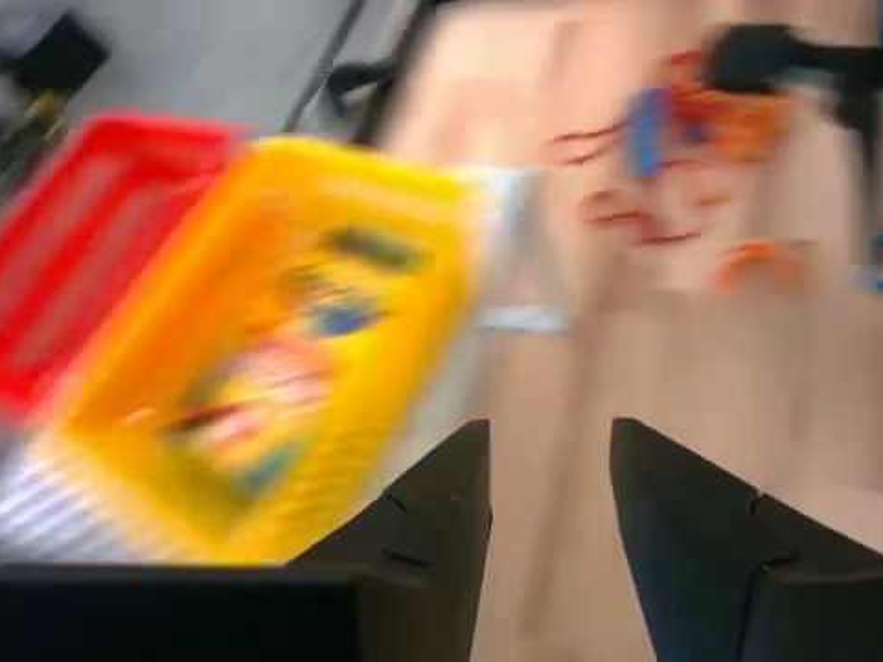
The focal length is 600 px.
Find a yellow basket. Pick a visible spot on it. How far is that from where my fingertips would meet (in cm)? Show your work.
Where the fingertips would meet: at (555, 440), depth: about 11.0 cm
Yellow basket: at (308, 194), depth: about 24.3 cm
Ahead = object depth - fingertip depth = 24.3 - 11.0 = 13.3 cm
Right of the fingertips: about -8.9 cm
Down from the fingertips: about -7.7 cm
Total distance = sqrt(ahead^2 + right^2 + down^2) = sqrt(13.3^2 + (-8.9)^2 + (-7.7)^2) = 17.8 cm
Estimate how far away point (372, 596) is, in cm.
3.8
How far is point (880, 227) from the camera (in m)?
0.270
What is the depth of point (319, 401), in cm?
20.8
